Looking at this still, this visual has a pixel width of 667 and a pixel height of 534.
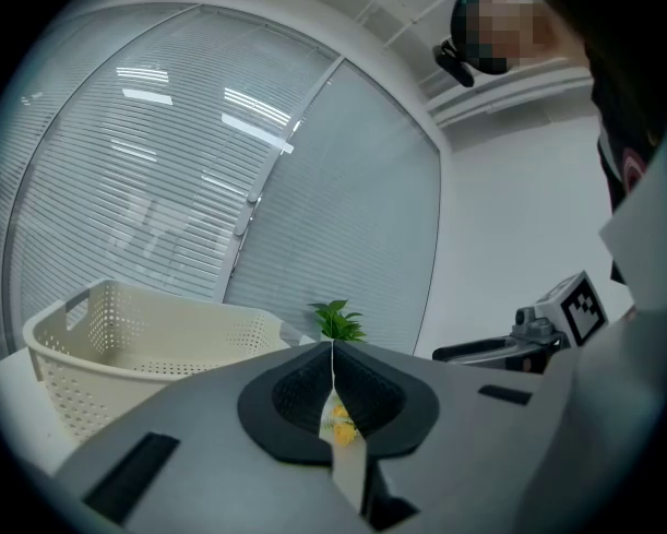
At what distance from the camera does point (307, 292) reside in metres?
0.565

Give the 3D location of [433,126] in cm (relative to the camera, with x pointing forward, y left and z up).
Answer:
(114.4, -97.0, 136.0)

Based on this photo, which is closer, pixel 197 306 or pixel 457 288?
pixel 197 306

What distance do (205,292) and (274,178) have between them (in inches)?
16.22

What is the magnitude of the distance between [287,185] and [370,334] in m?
0.717

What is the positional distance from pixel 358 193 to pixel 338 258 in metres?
0.300

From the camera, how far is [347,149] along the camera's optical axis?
63.9cm

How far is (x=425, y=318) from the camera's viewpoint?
964 millimetres

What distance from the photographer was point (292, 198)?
1.722 ft

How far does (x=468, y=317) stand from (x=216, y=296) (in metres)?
1.322

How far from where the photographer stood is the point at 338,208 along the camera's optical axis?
2.042 feet

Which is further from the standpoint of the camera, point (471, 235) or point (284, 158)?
point (471, 235)

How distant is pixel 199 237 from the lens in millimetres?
380

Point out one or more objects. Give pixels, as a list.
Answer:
- flowers (340, 420)

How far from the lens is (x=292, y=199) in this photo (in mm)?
525

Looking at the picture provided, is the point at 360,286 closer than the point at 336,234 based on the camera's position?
No

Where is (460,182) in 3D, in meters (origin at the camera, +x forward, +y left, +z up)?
(1.176, -1.147, 0.761)

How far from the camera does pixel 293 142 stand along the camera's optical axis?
1.684ft
